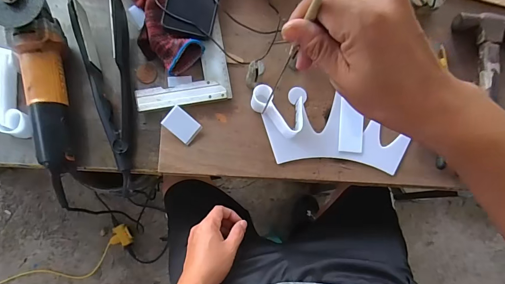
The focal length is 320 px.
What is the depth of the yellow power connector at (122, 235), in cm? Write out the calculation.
Endpoints: (109, 239), (133, 239)
Physical span: about 8.9 cm
Span in pixels = 133 - 109 = 24 px
Distance from the camera = focal length * physical span / span in pixels = 320 * 8.9 / 24 = 118.7 cm
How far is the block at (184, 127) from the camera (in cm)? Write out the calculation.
Endpoints: (167, 113), (195, 137)
Physical span: about 5.9 cm
Span in pixels = sqrt((195 - 167)^2 + (137 - 113)^2) = 37 px
Distance from the camera = focal length * physical span / span in pixels = 320 * 5.9 / 37 = 51.0 cm
